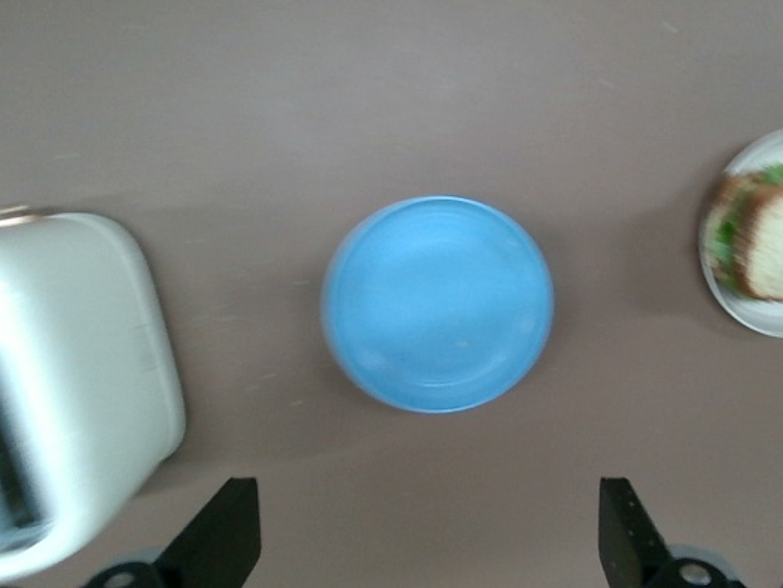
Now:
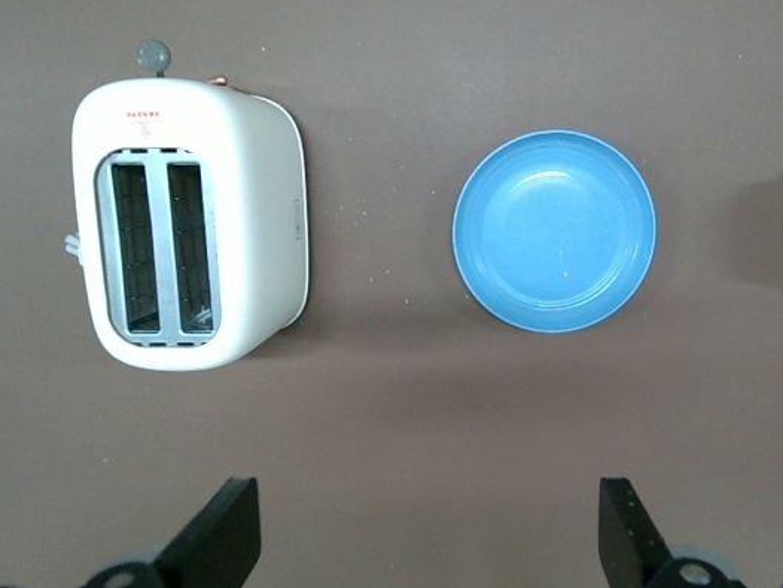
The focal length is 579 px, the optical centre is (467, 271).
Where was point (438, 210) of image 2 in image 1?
[311, 300]
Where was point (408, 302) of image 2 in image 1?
[299, 404]
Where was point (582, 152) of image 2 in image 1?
[456, 214]
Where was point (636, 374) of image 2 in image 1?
[557, 429]
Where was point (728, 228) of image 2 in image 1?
[625, 263]
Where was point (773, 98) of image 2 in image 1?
[648, 122]
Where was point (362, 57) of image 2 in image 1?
[189, 147]
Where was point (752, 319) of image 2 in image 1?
[665, 351]
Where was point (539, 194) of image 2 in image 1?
[418, 265]
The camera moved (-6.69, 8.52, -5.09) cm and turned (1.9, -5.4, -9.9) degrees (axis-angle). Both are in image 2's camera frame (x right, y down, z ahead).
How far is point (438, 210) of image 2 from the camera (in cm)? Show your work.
In image 1: (311, 300)
Lens distortion: small
With the camera's turn undone = (311, 300) rotated by (-1.9, 5.4, 9.9) degrees = (364, 296)
Parallax in y = 296 − 210 = 86 px
Pixels from centre = 296 − 271 = 25 px
Depth = (focal length × move down − pixels from centre × move ahead) ÷ parallax = (579 × 8.52 − 25 × (-5.09)) ÷ 86 = (4933.08 − (-127.25)) ÷ 86 = 5060.33 ÷ 86 = 58.8 cm
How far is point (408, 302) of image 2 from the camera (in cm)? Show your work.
In image 1: (299, 404)
Lens distortion: small
With the camera's turn undone = (299, 404) rotated by (-1.9, 5.4, 9.9) degrees = (334, 395)
Parallax in y = 395 − 302 = 93 px
Pixels from centre = 395 − 271 = 124 px
Depth = (focal length × move down − pixels from centre × move ahead) ÷ parallax = (579 × 8.52 − 124 × (-5.09)) ÷ 93 = (4933.08 − (-631.16)) ÷ 93 = 5564.24 ÷ 93 = 59.8 cm
